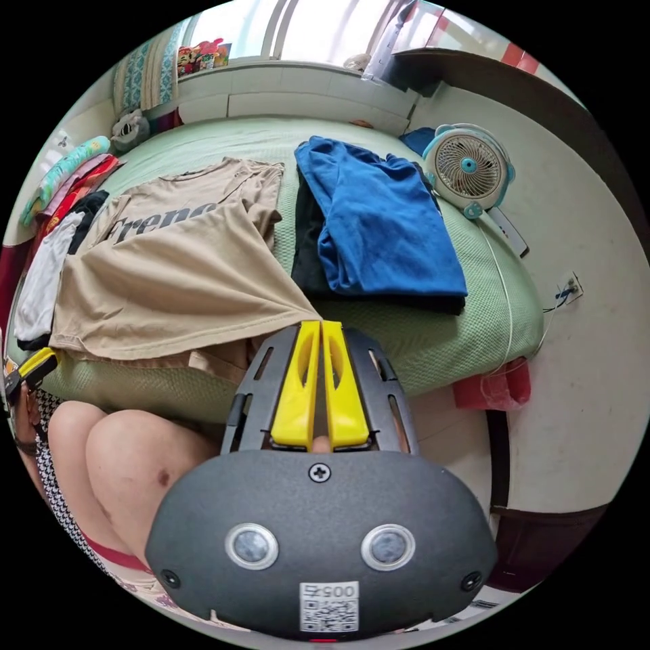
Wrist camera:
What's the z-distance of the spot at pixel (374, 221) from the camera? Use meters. 0.215
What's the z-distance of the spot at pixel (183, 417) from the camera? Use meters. 0.234
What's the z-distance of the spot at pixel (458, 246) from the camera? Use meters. 0.403
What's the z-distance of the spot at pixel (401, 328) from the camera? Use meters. 0.276
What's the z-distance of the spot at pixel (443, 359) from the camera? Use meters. 0.300
